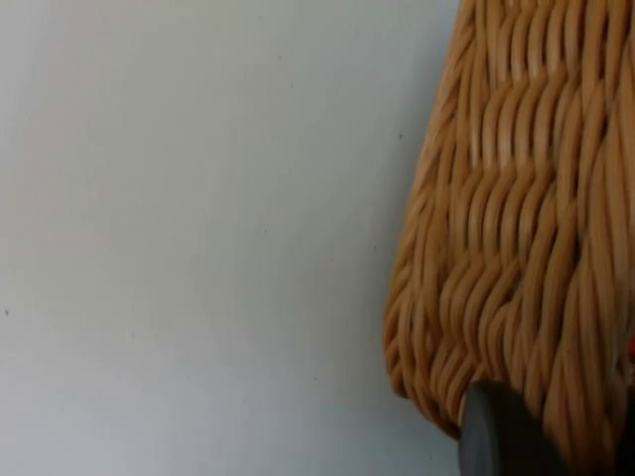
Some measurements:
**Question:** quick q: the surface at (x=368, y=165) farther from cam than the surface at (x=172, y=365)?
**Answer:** Yes

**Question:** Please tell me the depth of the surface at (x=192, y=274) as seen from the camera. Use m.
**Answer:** 0.206

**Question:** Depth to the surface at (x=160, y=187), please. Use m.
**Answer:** 0.197

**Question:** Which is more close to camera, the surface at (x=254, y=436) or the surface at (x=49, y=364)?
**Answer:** surface at (x=49, y=364)

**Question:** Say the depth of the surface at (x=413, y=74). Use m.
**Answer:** 0.264

